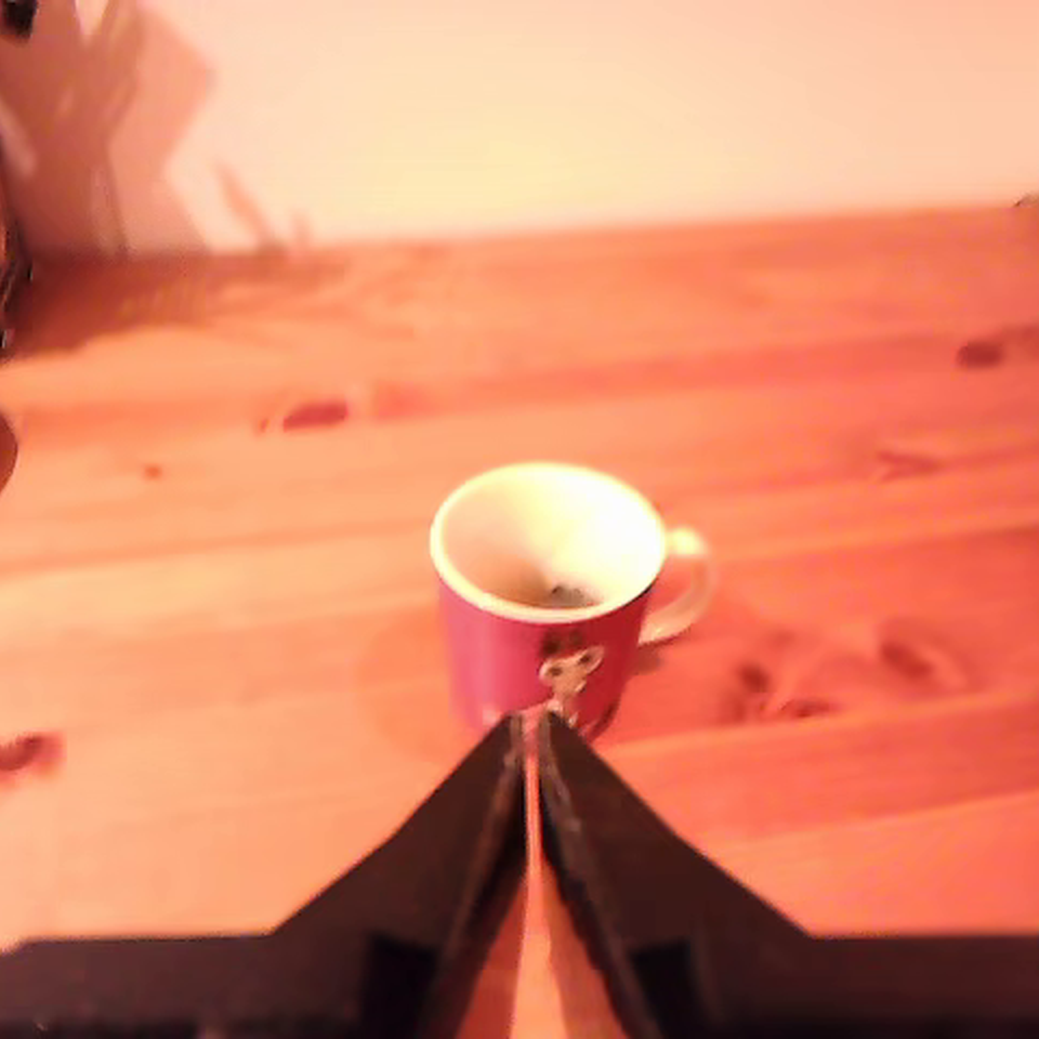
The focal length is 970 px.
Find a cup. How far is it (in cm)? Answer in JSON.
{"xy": [548, 550], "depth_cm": 39.6}
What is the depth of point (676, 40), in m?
0.669
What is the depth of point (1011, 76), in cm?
73.0
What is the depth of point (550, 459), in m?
0.520
